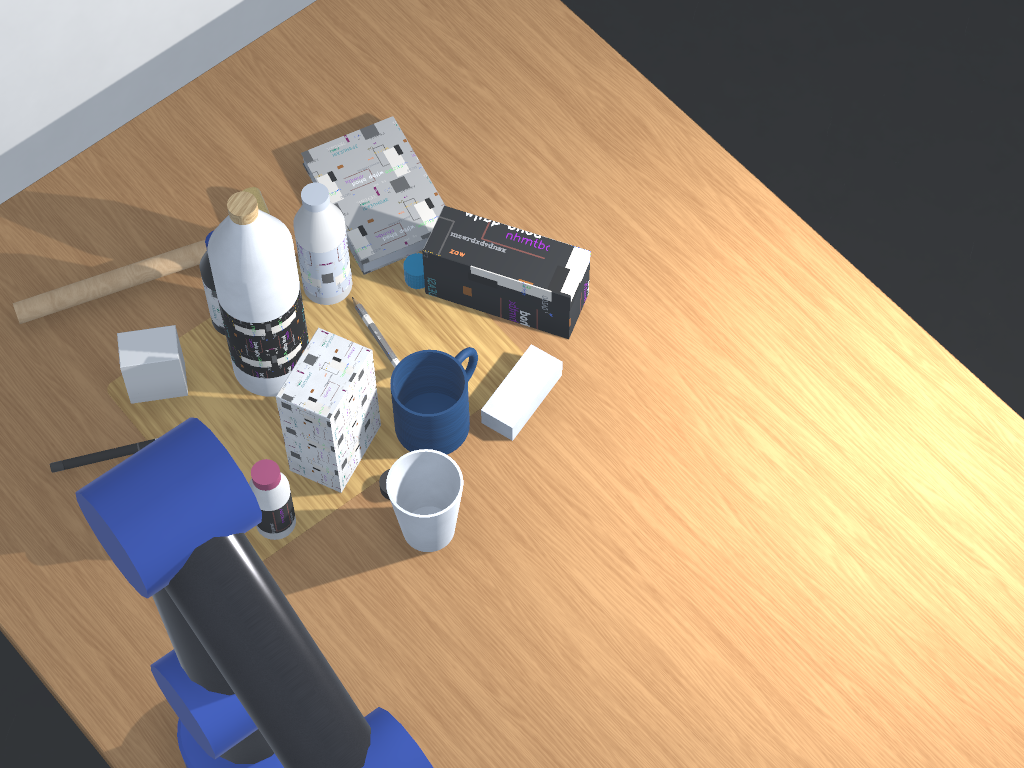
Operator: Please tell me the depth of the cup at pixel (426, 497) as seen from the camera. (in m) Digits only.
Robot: 2.47
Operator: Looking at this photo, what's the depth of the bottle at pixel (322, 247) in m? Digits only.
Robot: 2.52
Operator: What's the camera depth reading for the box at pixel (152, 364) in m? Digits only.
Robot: 2.49
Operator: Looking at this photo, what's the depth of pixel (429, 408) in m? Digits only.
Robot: 2.54
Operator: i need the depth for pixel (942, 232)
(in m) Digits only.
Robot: 3.60
